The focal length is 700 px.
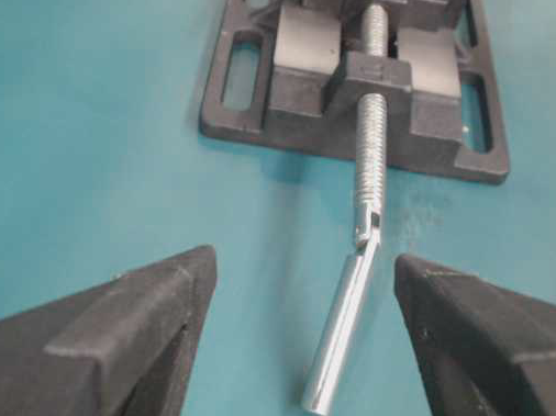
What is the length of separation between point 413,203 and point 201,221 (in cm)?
10.4

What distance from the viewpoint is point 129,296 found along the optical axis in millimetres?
107

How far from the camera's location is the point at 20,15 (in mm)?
381

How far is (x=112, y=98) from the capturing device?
0.351m

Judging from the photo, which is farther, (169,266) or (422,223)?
(422,223)

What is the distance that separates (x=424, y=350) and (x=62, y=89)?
0.268 meters

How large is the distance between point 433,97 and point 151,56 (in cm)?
15.0

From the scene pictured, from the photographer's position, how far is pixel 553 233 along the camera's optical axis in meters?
0.342

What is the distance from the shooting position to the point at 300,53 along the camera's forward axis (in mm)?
356

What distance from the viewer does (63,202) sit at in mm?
305

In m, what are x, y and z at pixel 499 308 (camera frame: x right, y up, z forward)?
(0.032, -0.015, 0.101)

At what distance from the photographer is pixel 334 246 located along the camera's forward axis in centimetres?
31.4

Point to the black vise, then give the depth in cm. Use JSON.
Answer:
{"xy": [314, 71], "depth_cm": 34.8}

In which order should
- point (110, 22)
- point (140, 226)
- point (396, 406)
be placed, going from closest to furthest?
point (396, 406) < point (140, 226) < point (110, 22)

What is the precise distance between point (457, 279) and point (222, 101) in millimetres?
257

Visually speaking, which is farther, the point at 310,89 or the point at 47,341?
the point at 310,89

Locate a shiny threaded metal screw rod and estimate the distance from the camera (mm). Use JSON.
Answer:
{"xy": [368, 159], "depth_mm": 292}

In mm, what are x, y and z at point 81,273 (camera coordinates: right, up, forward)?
(-79, -27, 284)

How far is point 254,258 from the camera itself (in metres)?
0.302
